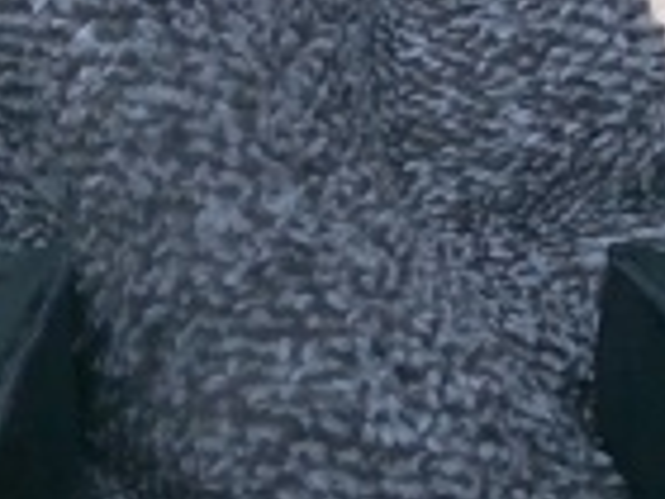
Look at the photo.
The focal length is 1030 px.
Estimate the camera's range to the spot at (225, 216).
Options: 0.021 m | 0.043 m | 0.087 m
0.087 m
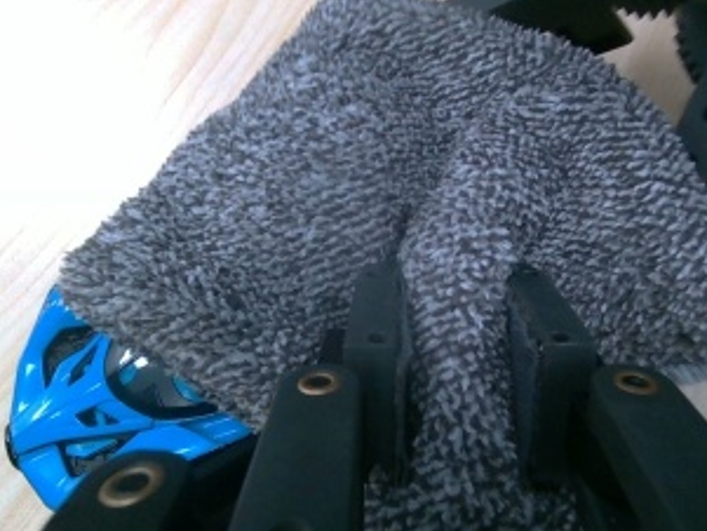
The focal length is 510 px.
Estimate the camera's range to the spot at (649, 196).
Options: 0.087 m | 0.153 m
0.087 m
